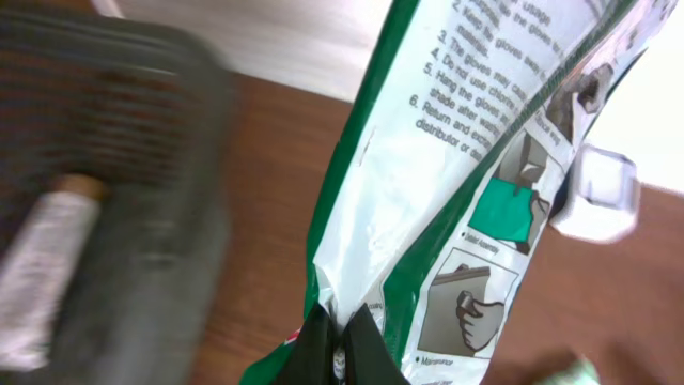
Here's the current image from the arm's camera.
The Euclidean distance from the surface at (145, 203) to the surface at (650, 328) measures 28.9 in.
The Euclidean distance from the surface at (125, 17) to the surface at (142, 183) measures 12.6 in.
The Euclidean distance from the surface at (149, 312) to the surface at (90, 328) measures 2.4 in.
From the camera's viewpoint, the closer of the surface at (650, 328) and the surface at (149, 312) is the surface at (149, 312).
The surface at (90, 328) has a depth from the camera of 15.2 in.
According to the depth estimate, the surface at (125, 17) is 22.7 in from the camera.
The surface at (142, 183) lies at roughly 18.2 in from the camera.
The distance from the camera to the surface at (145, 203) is 17.8 in.
